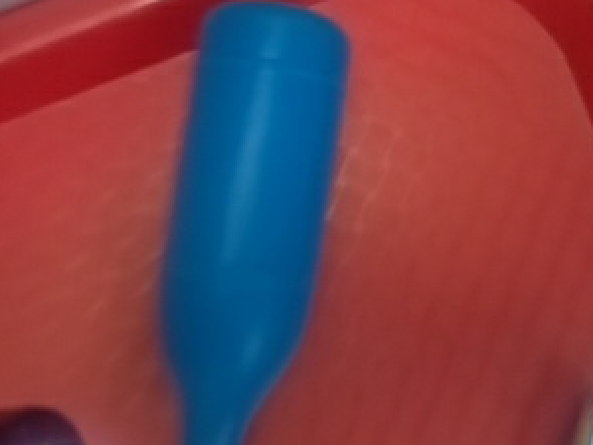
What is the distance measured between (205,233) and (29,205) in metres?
0.046

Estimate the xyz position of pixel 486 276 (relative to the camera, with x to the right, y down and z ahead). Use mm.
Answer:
(46, 13, 159)

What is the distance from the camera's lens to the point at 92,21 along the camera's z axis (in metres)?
0.147

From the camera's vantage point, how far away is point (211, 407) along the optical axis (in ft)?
0.460

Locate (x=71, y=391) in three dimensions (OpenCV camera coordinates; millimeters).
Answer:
(-51, 38, 156)

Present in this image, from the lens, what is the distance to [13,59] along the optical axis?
148 millimetres

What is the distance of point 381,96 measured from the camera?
0.520 ft

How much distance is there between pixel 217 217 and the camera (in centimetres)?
13.7

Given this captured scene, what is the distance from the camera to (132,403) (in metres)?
0.156

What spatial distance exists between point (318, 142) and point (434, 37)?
4.3 centimetres

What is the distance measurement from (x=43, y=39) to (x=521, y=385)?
5.35 inches

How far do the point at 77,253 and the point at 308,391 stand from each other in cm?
6.2

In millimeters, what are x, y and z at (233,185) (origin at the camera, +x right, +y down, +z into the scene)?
(-13, -8, 137)

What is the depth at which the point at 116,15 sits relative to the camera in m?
0.147

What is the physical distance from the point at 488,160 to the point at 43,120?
4.14 inches

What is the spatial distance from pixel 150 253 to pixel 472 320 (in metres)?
0.078

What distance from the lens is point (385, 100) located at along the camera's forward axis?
15.8cm

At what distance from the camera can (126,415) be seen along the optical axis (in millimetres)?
156
